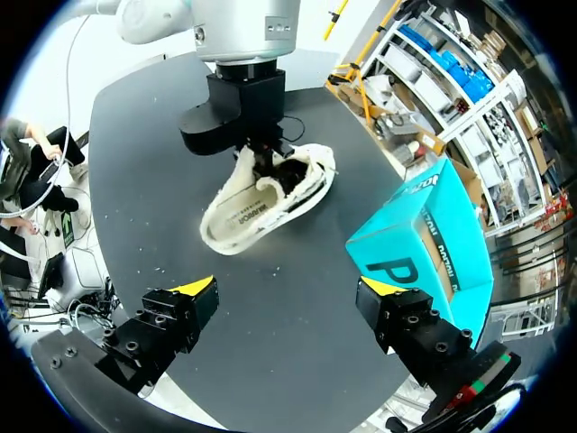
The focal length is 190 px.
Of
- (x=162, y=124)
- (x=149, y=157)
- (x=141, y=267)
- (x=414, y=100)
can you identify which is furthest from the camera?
(x=414, y=100)

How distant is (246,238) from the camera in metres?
0.245

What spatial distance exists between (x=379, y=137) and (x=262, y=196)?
163.5cm

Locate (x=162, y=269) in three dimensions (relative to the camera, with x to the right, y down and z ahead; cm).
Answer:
(-19.3, 8.3, 23.5)

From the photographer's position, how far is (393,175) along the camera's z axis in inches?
17.74

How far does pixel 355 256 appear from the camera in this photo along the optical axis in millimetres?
321

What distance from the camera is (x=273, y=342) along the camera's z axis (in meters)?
0.249

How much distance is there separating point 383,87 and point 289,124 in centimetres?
223.1

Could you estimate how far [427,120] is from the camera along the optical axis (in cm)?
166.9

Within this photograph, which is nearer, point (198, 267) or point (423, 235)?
point (198, 267)

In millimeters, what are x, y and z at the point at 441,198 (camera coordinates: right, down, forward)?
(381, -41, 366)

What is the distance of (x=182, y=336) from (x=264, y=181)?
22.9 centimetres

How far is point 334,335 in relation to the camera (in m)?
0.278

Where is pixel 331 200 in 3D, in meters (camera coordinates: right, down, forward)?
(0.080, -0.026, 0.360)

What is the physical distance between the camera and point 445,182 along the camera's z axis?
1.125ft

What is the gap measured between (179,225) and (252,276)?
139mm

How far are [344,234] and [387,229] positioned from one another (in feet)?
0.377

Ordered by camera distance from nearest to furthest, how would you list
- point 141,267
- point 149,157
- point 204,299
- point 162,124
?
point 204,299
point 141,267
point 149,157
point 162,124

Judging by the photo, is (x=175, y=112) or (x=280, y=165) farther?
(x=175, y=112)

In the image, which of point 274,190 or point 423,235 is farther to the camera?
point 423,235

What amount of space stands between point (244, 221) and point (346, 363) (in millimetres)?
319

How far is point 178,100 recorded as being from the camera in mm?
335

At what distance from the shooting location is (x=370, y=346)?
0.286 metres
